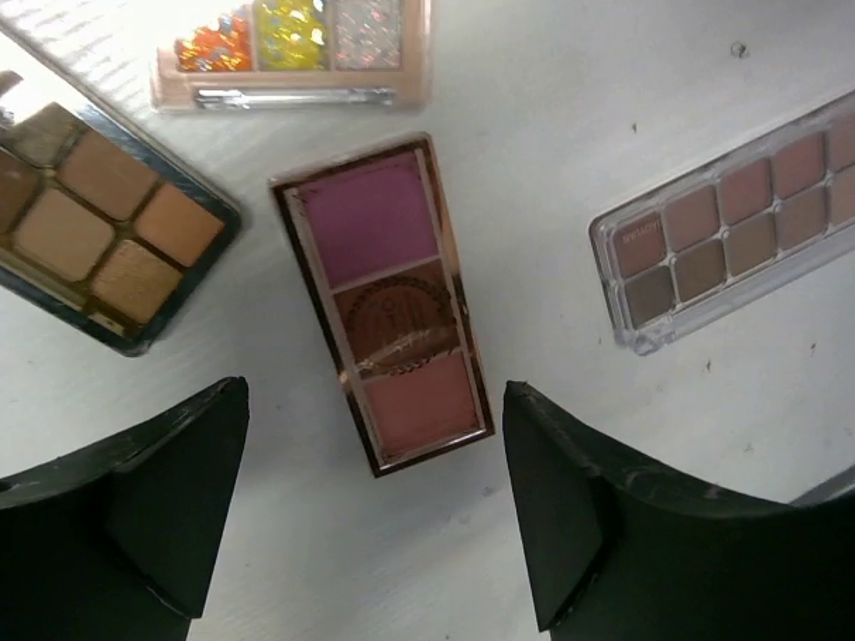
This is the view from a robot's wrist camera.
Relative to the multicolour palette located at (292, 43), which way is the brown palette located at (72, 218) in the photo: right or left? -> left
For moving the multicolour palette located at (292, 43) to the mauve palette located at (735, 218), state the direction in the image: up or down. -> down
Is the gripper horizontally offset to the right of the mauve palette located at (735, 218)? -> no
